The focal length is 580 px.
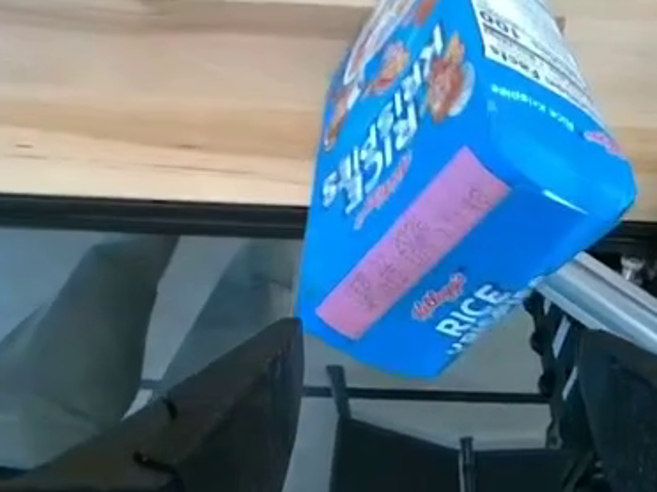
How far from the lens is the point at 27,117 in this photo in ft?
0.849

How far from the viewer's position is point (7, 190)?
290 millimetres

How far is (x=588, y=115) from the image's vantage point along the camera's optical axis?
0.408 feet

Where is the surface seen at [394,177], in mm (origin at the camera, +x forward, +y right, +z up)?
(125, 15, 15)

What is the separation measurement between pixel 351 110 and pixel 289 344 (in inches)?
3.71

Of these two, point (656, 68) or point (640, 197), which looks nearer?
point (656, 68)

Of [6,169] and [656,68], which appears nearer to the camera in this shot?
[656,68]

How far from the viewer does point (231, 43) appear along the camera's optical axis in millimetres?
225

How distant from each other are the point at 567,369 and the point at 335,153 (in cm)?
31.5

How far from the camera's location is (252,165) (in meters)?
0.265

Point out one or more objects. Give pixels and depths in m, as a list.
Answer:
- blue box [459, 160]: 0.104 m

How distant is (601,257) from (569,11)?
13.2 centimetres

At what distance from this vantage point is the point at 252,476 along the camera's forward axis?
0.263 feet

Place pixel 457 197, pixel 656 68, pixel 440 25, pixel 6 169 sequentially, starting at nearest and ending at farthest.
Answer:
pixel 457 197 → pixel 440 25 → pixel 656 68 → pixel 6 169

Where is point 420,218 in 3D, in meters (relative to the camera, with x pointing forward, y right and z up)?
(0.112, 0.018, 0.005)

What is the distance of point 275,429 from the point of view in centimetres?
8.9

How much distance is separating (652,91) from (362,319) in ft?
0.559

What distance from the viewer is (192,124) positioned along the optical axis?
0.253 m
